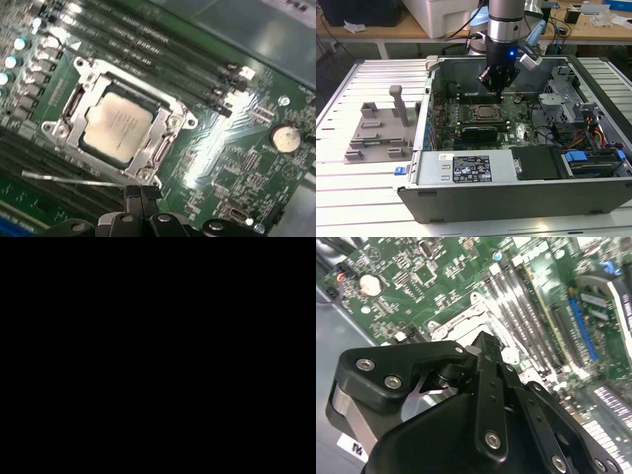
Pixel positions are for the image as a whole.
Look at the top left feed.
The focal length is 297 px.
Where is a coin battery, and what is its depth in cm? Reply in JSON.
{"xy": [285, 138], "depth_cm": 21.6}
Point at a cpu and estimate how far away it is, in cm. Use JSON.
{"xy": [117, 123], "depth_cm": 21.8}
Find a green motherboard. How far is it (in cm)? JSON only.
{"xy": [221, 155], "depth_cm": 22.6}
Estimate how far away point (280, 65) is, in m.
0.205
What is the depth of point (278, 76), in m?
0.218
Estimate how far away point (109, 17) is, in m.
0.218
